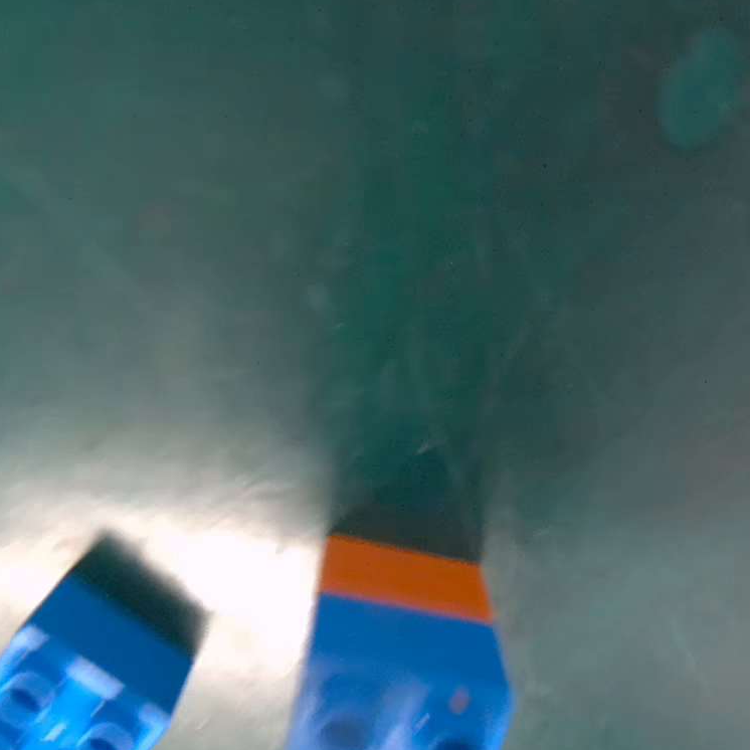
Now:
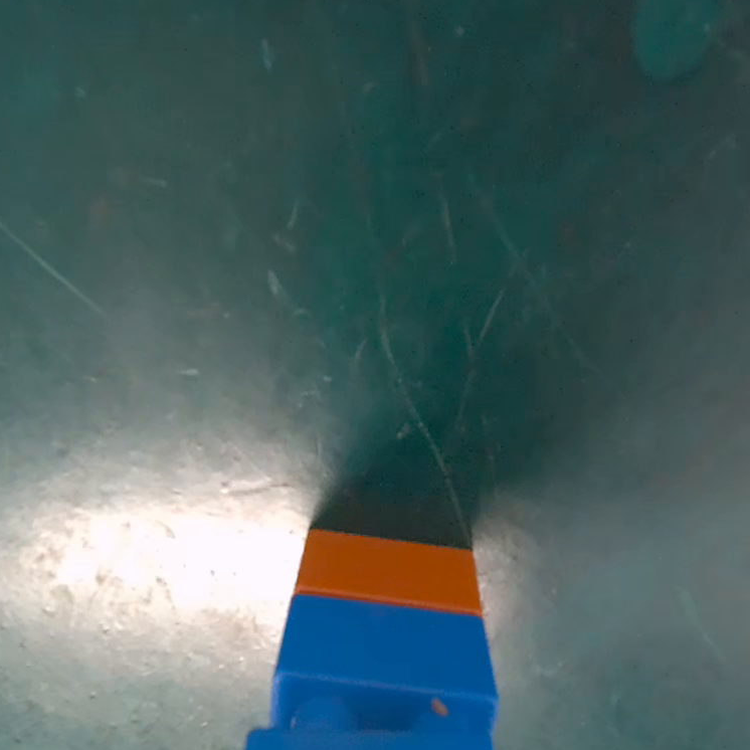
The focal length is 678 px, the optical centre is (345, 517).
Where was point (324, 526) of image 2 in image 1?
[343, 531]
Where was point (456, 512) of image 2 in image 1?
[469, 526]
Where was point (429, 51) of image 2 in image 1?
[478, 102]
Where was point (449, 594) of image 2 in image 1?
[461, 603]
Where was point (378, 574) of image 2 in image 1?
[395, 579]
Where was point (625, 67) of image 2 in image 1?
[650, 134]
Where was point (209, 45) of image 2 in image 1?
[278, 75]
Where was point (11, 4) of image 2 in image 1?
[96, 19]
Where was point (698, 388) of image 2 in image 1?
[697, 428]
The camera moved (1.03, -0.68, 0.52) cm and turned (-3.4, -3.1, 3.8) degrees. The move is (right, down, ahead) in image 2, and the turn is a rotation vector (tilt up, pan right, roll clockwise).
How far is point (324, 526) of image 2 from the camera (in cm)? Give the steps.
Same point in image 1: (343, 531)
Lens distortion: small
Corrected for the turn = (343, 531) rotated by (3.4, 3.1, -3.8) degrees = (379, 490)
Shift in x = 379 - 324 = 55 px
Pixels from centre = 379 - 345 = 34 px
Depth = (focal length · move right - pixels from centre · move ahead) / shift = (678 · 1.03 - 34 · 0.52) / 55 = (698.34 - 17.68) / 55 = 680.66 / 55 = 12.4 cm
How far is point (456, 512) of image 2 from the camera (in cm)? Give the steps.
Same point in image 1: (469, 526)
Lens distortion: small
Corrected for the turn = (469, 526) rotated by (3.4, 3.1, -3.8) degrees = (506, 476)
Shift in x = 506 - 456 = 50 px
Pixels from centre = 506 - 345 = 161 px
Depth = (focal length · move right - pixels from centre · move ahead) / shift = (678 · 1.03 - 161 · 0.52) / 50 = (698.34 - 83.72) / 50 = 614.62 / 50 = 12.3 cm
